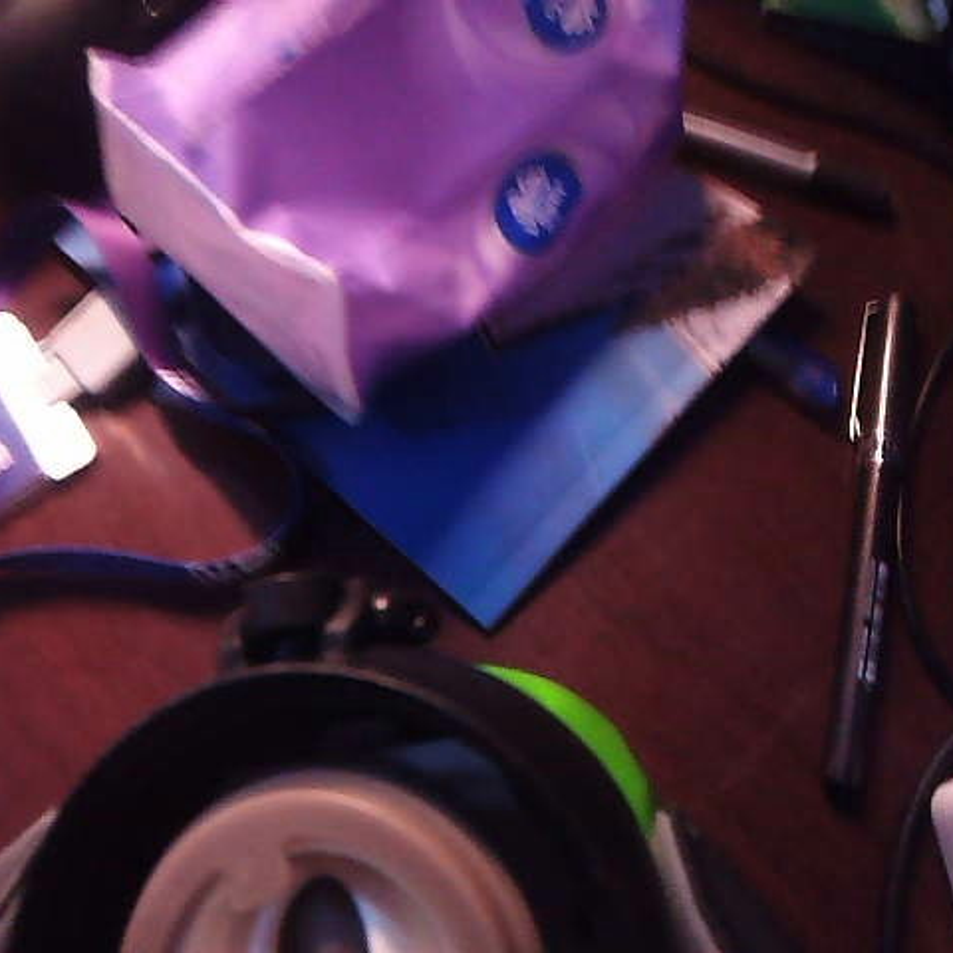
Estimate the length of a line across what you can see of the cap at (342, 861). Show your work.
True size ≈ 3.2 cm
Edges: (157, 861), (501, 861)
Size in pixels = 501 - 157 = 344 px
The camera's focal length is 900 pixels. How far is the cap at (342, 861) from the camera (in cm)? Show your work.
Depth = focal length * true size / size in pixels = 900 * 3.2 / 344 = 8.4 cm
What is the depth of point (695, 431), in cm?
26.0
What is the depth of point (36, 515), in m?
0.27
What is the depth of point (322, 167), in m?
0.21
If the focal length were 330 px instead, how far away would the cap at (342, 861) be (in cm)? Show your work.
Depth = focal length * true size / size in pixels = 330 * 3.2 / 344 = 3.1 cm
